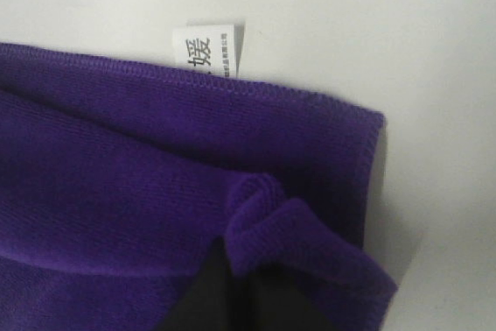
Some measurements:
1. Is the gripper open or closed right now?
It looks closed, pinching a fold of the purple fabric.
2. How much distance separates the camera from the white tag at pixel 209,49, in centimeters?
15.4
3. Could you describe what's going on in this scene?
A purple piece of fabric with a stitched edge lies on a pale, plain surface, with a small white label poking out from its upper edge. Part of the cloth is bunched up into a fold near the dark gripper at the bottom of the view.
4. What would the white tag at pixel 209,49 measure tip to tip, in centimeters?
2.3
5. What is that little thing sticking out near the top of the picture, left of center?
It is a white label with dark printed characters on it.
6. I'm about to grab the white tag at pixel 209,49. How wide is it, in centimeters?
1.6
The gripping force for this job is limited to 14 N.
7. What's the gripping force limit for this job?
The gripping force limit is 14 N.
